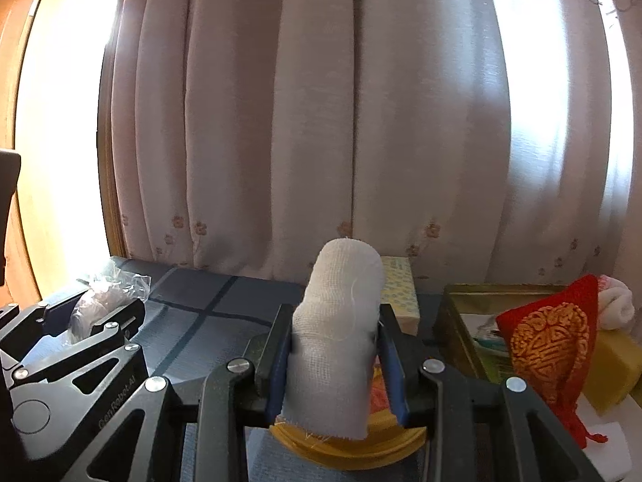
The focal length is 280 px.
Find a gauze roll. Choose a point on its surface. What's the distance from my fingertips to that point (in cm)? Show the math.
Where the fingertips would meet: pixel (335, 317), depth ~ 12.9 cm
Gauze roll: pixel (336, 317), depth ~ 9.7 cm
Ahead = object depth - fingertip depth = 9.7 - 12.9 = -3.2 cm
Right of the fingertips ~ 0.0 cm
Down from the fingertips ~ -0.9 cm
Distance = sqrt(ahead**2 + right**2 + down**2) = sqrt((-3.2)**2 + 0.0**2 + (-0.9)**2) = 3.3 cm
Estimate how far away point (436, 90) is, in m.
0.264
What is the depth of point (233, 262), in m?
0.382
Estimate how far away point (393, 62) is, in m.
0.260
